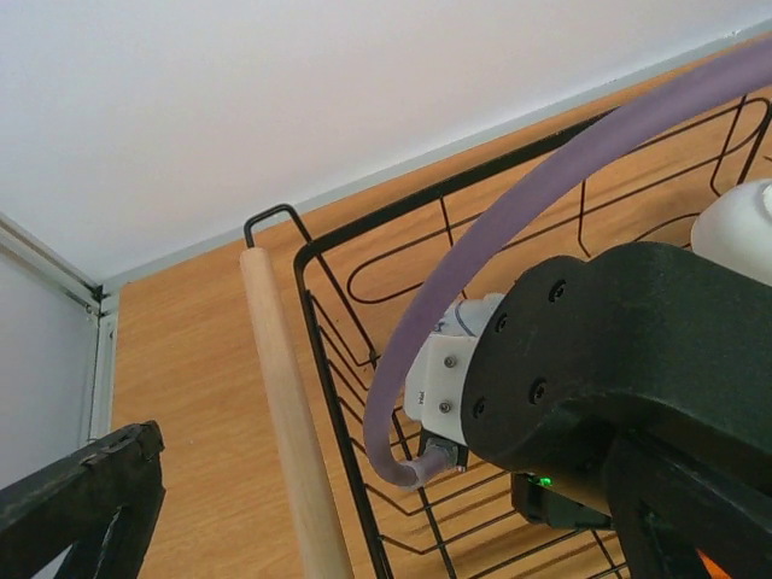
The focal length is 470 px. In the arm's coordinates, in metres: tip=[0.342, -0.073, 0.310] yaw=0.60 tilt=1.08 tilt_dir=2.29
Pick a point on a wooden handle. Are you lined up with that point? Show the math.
Wooden handle: at (311, 503)
Spot straight below the gripper: (476, 571)
Offset right in the picture ~ -0.055 m
Offset up in the picture ~ 0.011 m
Picture right, in the arm's axes = (cos(yaw), sin(yaw)) = (cos(0.60), sin(0.60)) = (0.825, 0.565)
Picture up, in the arm's axes = (-sin(yaw), cos(yaw)) = (-0.565, 0.825)
Move = offset right * picture right + offset up * picture up = -0.055 * (0.825, 0.565) + 0.011 * (-0.565, 0.825) = (-0.052, -0.022) m
New position = tip + move = (0.342, -0.073) + (-0.052, -0.022) = (0.290, -0.095) m
Length of the move = sqrt((-0.052)**2 + (-0.022)**2) = 0.056 m
Lined up (within 0.02 m)? 0.056 >= 0.02, so no
